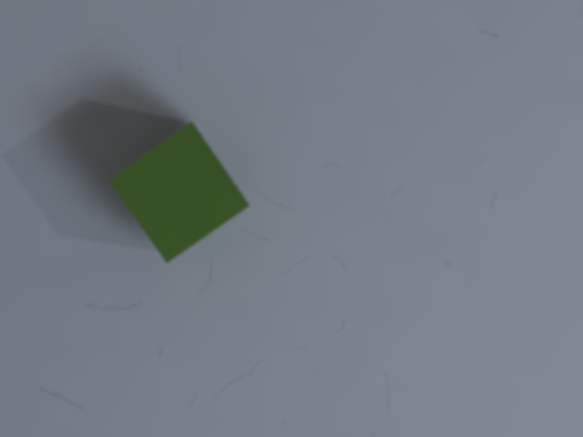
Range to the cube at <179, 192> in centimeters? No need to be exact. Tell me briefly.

Approximately 27 cm.

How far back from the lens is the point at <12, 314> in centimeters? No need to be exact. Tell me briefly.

Close to 29 cm.

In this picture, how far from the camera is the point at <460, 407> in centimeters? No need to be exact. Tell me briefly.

About 30 cm from the camera.

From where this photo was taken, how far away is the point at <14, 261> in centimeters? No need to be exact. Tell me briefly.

It's about 29 cm away.

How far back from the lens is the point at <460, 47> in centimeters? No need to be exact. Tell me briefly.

29 cm, roughly.

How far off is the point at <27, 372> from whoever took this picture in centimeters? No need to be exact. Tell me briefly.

The point at <27, 372> sits about 29 cm away.

